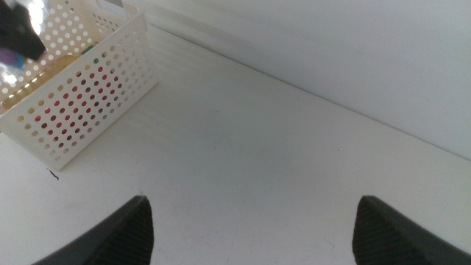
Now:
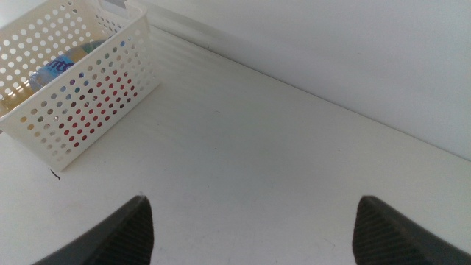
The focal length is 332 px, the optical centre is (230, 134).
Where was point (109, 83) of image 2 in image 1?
[107, 82]
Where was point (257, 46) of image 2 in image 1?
[255, 44]
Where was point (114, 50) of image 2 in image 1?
[112, 49]
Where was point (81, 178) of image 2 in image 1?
[79, 178]
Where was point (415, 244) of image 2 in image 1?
on the gripper
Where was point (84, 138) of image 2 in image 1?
[81, 137]
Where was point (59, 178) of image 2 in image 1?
[57, 178]
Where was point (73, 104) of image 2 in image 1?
[71, 103]
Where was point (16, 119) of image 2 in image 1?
[13, 119]
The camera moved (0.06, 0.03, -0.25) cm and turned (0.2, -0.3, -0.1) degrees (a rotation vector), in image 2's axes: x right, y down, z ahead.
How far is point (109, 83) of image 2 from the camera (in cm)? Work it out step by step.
Match in image 1: (107, 82)
Lens distortion: small
Corrected for the turn = (107, 82) rotated by (-0.2, 0.3, 0.1) degrees = (109, 83)
Parallax in x = 109 - 109 = 0 px, too small to triangulate
Depth by eye ≈ 49.8 cm
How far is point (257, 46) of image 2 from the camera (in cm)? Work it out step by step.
Match in image 1: (255, 44)
Lens distortion: small
Corrected for the turn = (255, 44) rotated by (-0.2, 0.3, 0.1) degrees = (257, 45)
Parallax in y = 45 - 46 = -1 px, too small to triangulate
Depth by eye ≈ 56.5 cm
